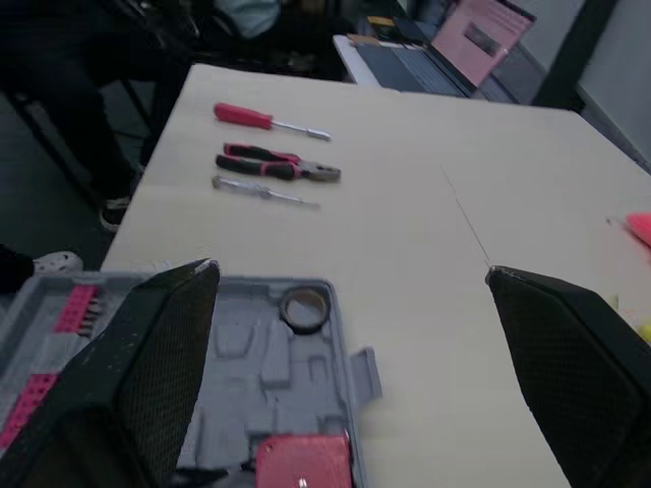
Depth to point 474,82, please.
98.6 cm
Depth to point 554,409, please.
7.6 cm
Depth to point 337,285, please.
37.5 cm
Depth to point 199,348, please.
8.8 cm
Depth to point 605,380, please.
6.2 cm
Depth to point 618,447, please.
6.0 cm
